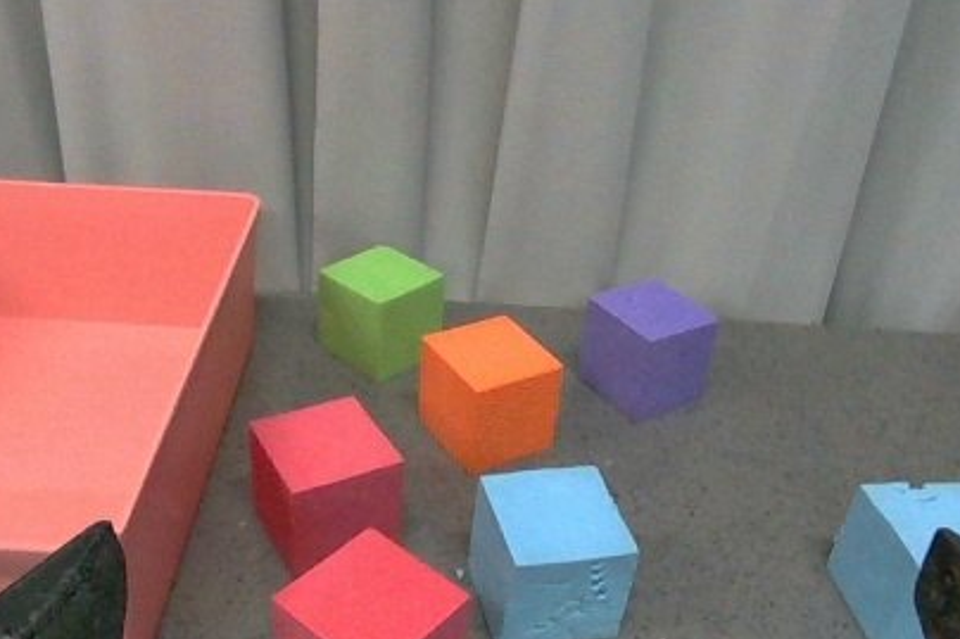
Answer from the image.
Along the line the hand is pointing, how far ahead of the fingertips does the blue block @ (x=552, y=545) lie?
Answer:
25.3 centimeters
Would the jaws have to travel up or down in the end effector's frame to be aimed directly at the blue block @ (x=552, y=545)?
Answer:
down
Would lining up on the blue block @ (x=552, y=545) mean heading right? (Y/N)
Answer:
Y
